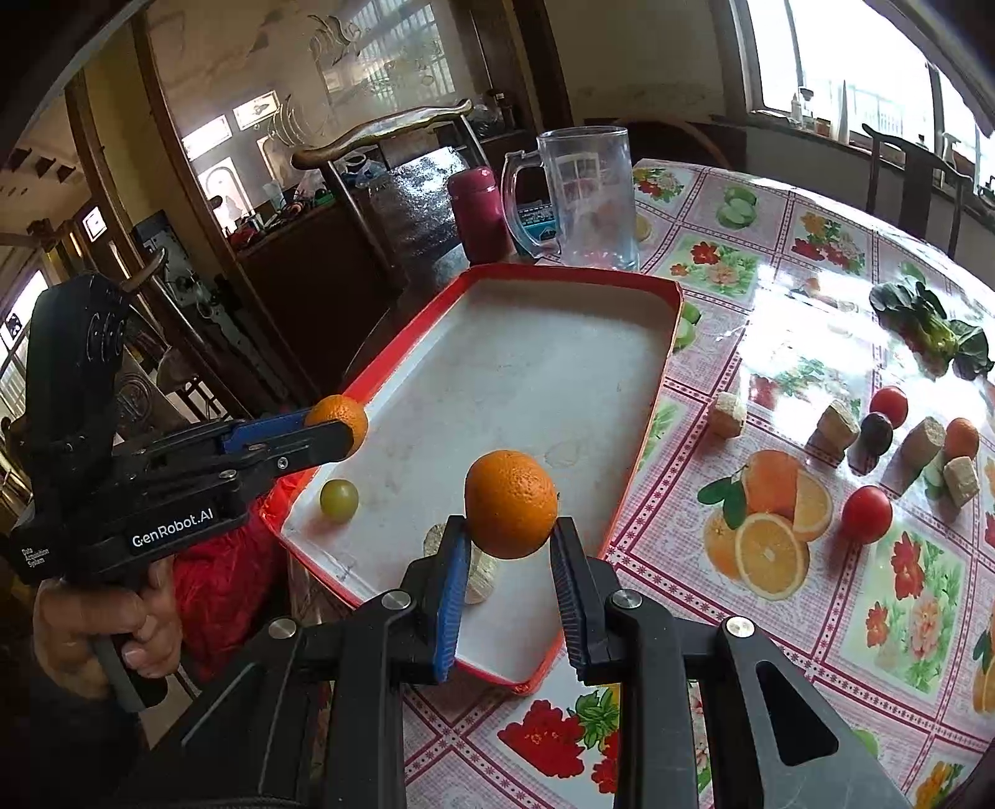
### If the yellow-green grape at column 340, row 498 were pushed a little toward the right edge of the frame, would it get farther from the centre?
no

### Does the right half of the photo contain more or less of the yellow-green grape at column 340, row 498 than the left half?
less

